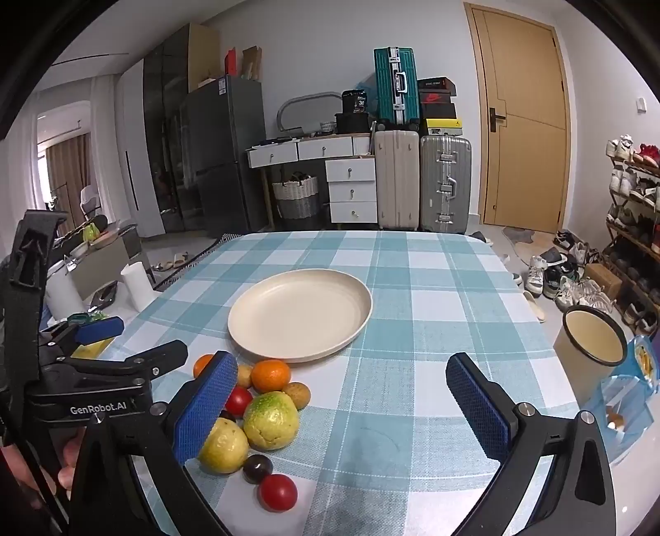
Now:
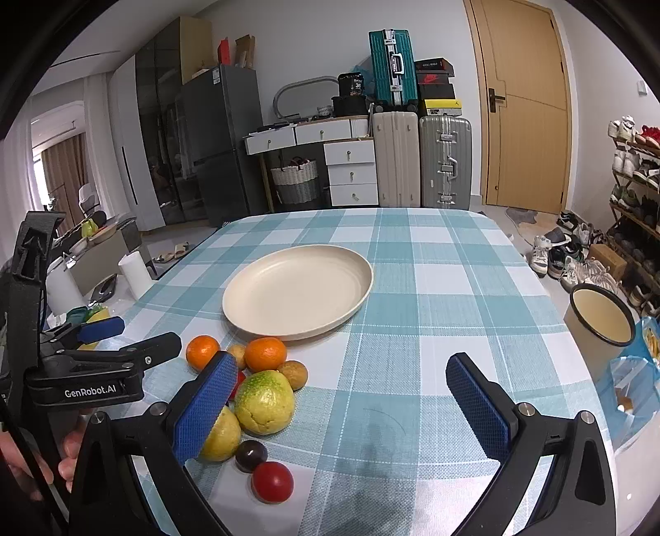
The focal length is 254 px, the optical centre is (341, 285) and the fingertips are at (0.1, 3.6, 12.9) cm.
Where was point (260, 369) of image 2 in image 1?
[267, 390]
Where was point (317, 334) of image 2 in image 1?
[319, 357]
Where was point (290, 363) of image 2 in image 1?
[294, 385]
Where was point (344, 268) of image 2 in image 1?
[345, 293]
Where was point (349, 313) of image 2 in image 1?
[349, 339]
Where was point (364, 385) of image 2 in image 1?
[362, 406]
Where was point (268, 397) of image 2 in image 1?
[276, 416]
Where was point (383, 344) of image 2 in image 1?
[380, 368]
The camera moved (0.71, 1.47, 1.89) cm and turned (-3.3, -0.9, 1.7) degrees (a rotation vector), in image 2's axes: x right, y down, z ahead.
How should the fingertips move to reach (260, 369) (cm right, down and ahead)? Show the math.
Match in image 1: (267, 390)
Lens distortion: too large to triangulate
Depth ≈ 22.6 cm
Right of the camera ≈ -7.8 cm
Down from the camera ≈ 8.1 cm
From the fingertips = (right, down, depth) - fingertips = (-7.8, 8.1, 22.6) - (0.1, 3.6, 12.9) = (-7.9, 4.5, 9.7) cm
Would the fingertips close on that exact spot? no
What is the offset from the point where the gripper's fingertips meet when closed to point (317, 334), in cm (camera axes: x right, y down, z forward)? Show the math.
Match in image 1: (319, 357)
Lens distortion: small
Without the rotation = (319, 357) rotated by (3.3, 0.9, -1.7) degrees = (325, 342)
Parallax in x = 325 - 317 = 8 px, too small to triangulate
Depth ≈ 26.5 cm
Right of the camera = (x - centre x) · depth / focal length = (317 - 341) · 26.5 / 254 = -2.5 cm
Down from the camera = (y - centre y) · depth / focal length = (334 - 285) · 26.5 / 254 = 5.1 cm
From the fingertips = (right, down, depth) - fingertips = (-2.5, 5.1, 26.5) - (0.1, 3.6, 12.9) = (-2.6, 1.5, 13.6) cm
Would the fingertips close on that exact spot? no
